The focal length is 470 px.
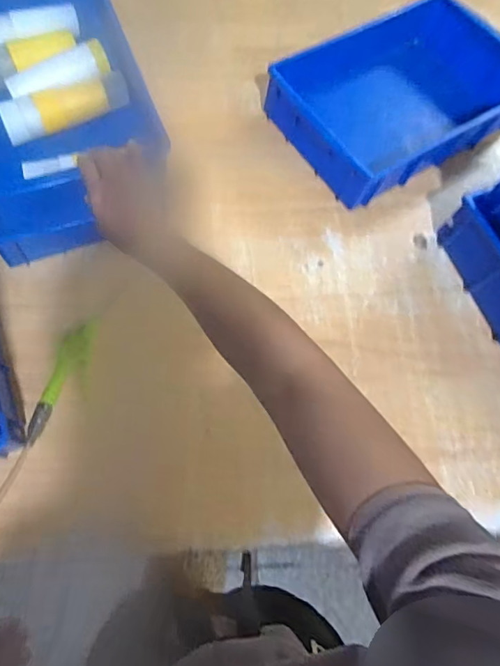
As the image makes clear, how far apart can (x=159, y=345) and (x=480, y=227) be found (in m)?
0.494

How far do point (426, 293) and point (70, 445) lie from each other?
57.9 cm

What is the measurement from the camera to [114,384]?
2.166ft

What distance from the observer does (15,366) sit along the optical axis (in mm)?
623

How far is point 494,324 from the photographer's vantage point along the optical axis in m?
0.765

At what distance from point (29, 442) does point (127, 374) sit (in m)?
0.156

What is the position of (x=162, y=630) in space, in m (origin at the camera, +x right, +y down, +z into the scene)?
(-0.118, 0.366, 0.630)

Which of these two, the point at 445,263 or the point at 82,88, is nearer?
the point at 82,88

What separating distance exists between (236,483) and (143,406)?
16.5 cm

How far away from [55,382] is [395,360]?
19.31 inches

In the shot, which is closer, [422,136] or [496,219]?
[496,219]

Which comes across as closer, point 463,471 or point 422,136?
point 463,471

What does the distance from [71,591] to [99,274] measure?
1.386 feet

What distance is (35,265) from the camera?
2.203 ft

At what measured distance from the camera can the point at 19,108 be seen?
1.887 feet

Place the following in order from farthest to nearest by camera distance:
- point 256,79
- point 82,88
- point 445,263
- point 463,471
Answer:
1. point 256,79
2. point 445,263
3. point 463,471
4. point 82,88

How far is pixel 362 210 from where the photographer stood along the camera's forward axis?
2.630ft

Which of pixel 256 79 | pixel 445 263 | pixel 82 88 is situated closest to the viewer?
pixel 82 88

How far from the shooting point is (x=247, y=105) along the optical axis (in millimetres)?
841

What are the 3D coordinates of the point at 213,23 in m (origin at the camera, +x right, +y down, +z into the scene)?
(-0.080, -0.664, 0.911)

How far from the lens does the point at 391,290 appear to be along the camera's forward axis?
76.7cm

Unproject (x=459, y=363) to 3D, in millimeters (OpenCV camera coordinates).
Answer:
(291, 35, 745)

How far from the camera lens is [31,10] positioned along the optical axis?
2.068ft
